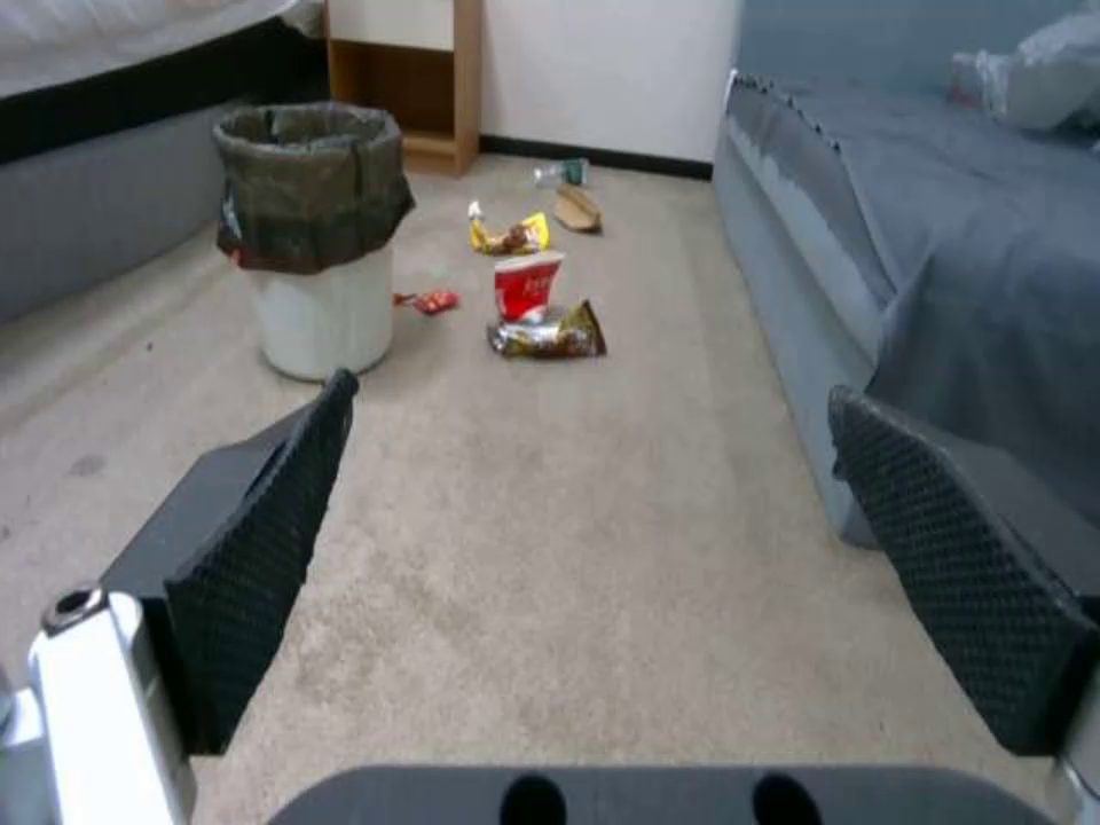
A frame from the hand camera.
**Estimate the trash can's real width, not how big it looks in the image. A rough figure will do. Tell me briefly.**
Around 10 inches across.

